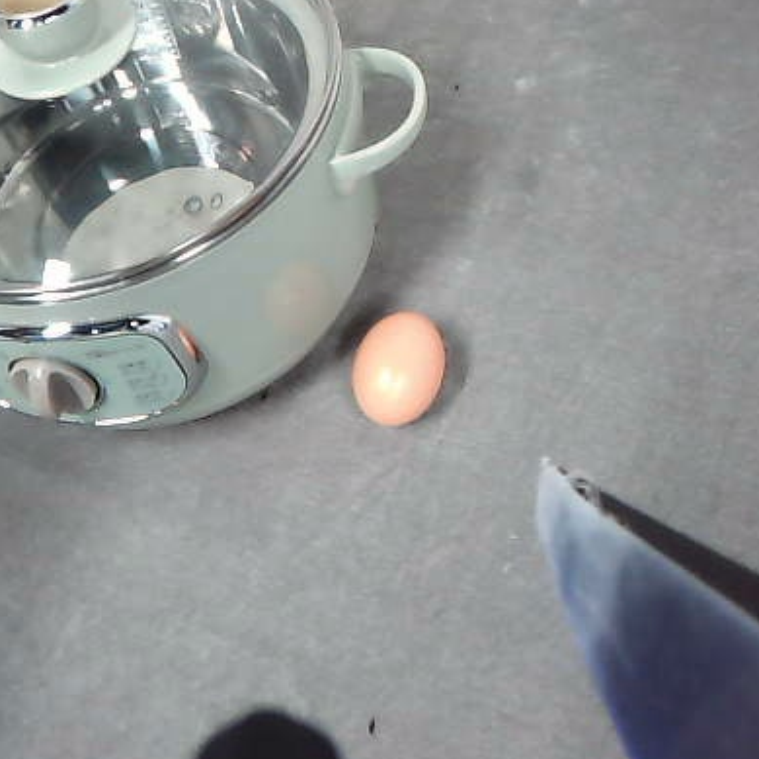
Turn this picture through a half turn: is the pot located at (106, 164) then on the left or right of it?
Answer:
Right
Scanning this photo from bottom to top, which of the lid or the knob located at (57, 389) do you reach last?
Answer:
The lid
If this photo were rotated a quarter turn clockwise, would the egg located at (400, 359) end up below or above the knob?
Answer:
Below
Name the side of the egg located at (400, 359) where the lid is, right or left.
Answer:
Left
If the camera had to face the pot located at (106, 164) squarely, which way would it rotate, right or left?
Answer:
Left
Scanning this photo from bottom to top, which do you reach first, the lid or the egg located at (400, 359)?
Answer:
The egg
